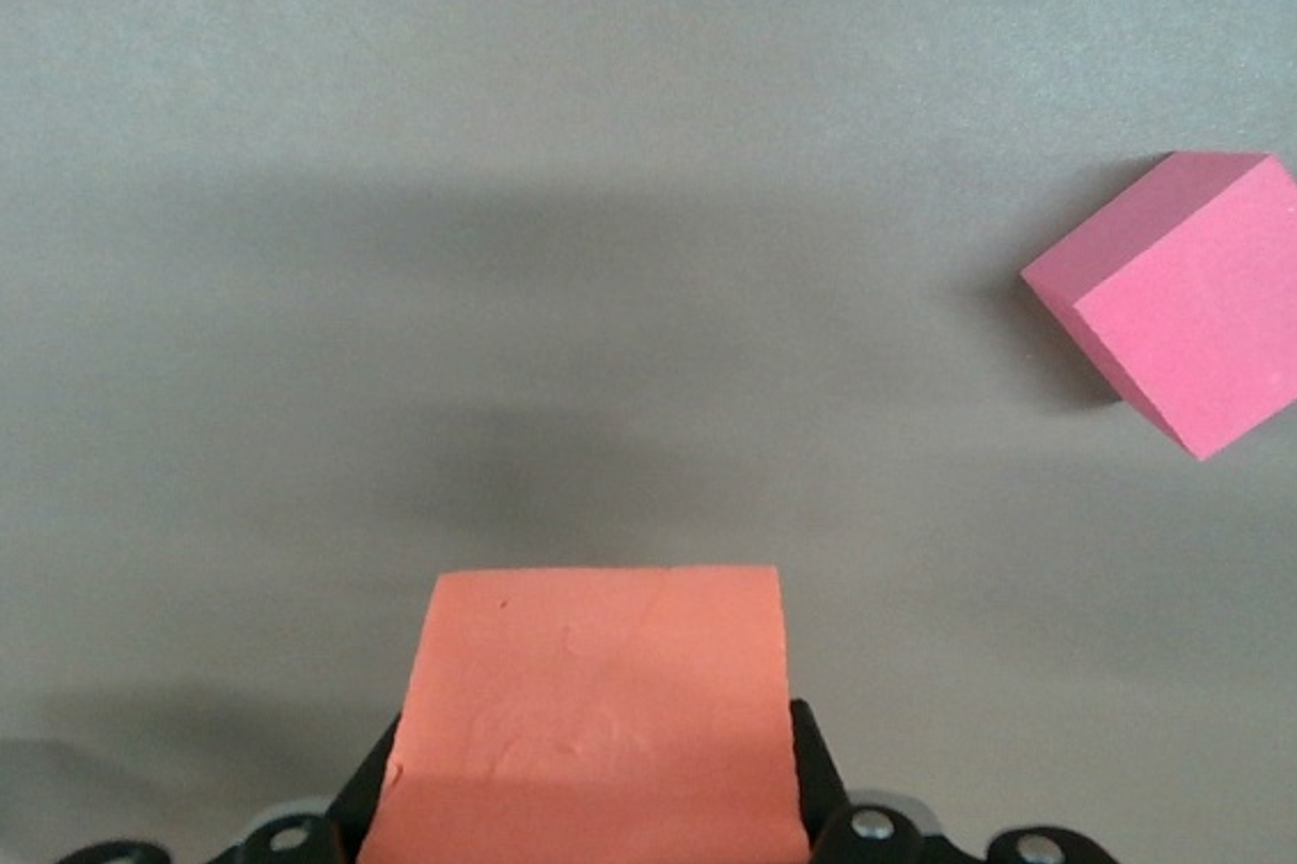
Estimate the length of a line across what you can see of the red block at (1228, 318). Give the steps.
Physical size ≈ 8.1 cm
Edge pixels: (1126, 188), (1294, 402)
Size in the image = sqrt((1294 - 1126)^2 + (402 - 188)^2) = 272 px
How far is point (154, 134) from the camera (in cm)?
32.2
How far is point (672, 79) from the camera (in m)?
0.29
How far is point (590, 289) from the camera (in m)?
0.32
